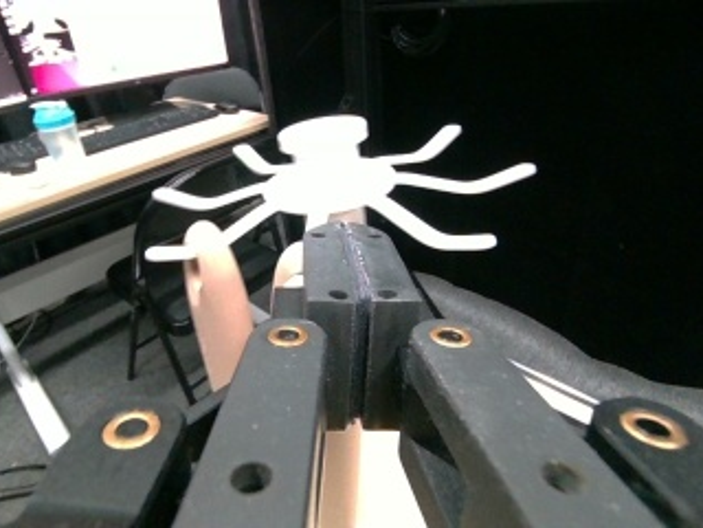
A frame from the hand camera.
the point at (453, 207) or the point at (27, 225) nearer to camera The point at (27, 225).
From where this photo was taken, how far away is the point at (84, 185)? 104.9 cm.
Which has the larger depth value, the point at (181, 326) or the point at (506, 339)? The point at (506, 339).
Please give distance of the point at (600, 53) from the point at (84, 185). 117.6 cm.
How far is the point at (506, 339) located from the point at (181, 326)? 95.4 cm.
